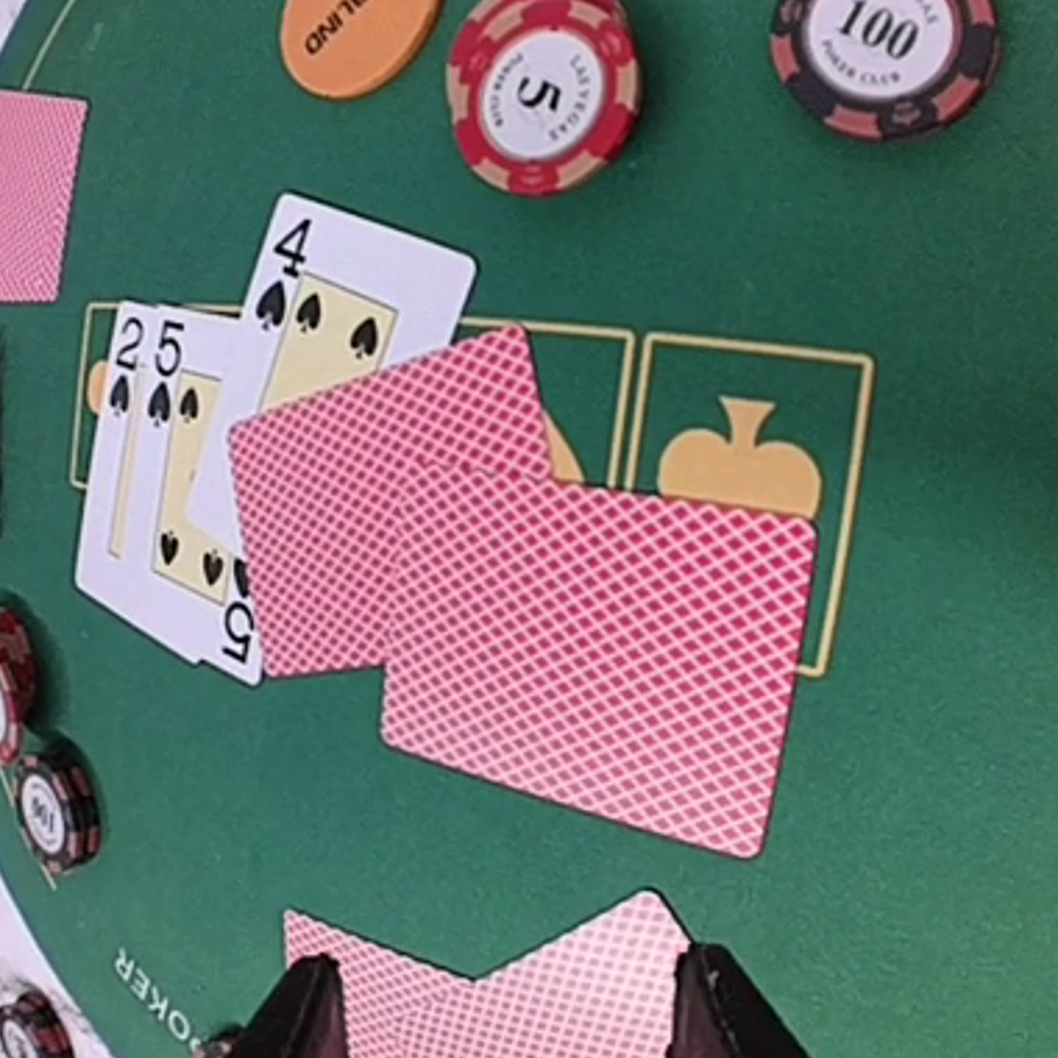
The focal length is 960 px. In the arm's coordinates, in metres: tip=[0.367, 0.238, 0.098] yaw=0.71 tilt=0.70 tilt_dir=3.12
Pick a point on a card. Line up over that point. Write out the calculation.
Card: at (625, 694)
Spot straight below the gripper: (755, 794)
Error right in the picture ≈ -0.026 m
Error up in the picture ≈ 0.017 m
Picture right, in the arm's axes = (cos(yaw), sin(yaw)) = (cos(0.71), sin(0.71)) = (0.758, 0.652)
Picture up, in the arm's axes = (-sin(yaw), cos(yaw)) = (-0.652, 0.758)
Move = error right * picture right + error up * picture up = -0.026 * (0.758, 0.652) + 0.017 * (-0.652, 0.758) = (-0.031, -0.004) m
Target = tip + move = (0.367, 0.238) + (-0.031, -0.004) = (0.336, 0.234) m
Length of the move = sqrt((-0.031)^2 + (-0.004)^2) = 0.031 m
Lined up to begin with (within 0.02 m)? 0.031 >= 0.02, so no
